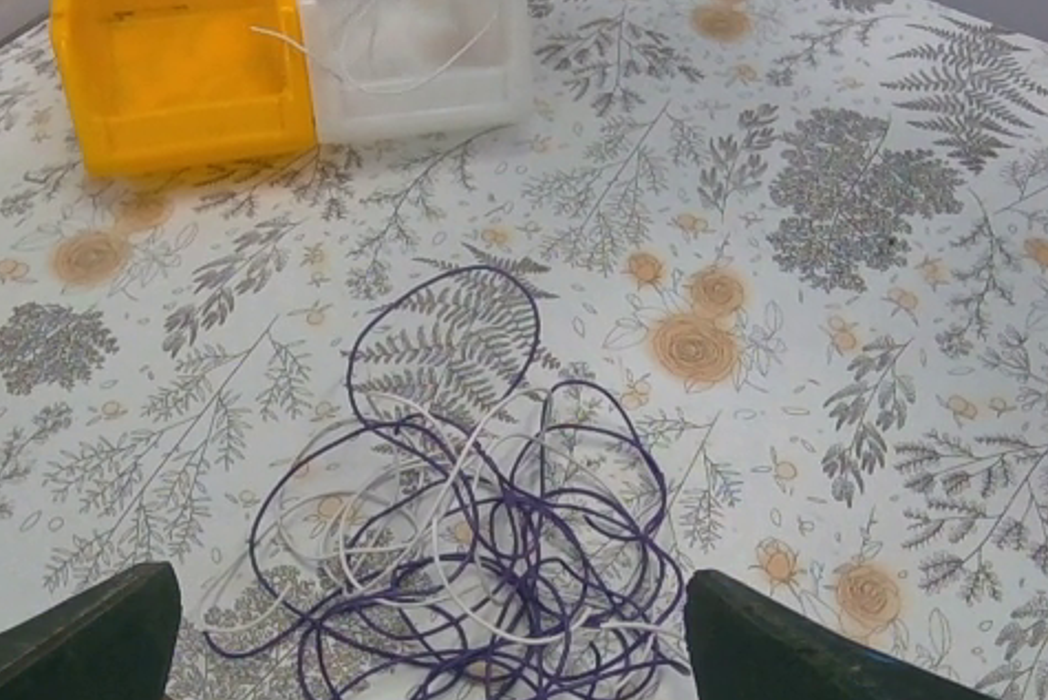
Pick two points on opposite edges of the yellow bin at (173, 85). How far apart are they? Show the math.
Real size ≈ 12.1 cm
Edge pixels: (60, 64), (300, 29)
Size in the image = sqrt((300 - 60)^2 + (64 - 29)^2) = 243 px
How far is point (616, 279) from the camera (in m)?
0.450
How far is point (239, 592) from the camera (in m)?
0.359
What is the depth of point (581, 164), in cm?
49.5
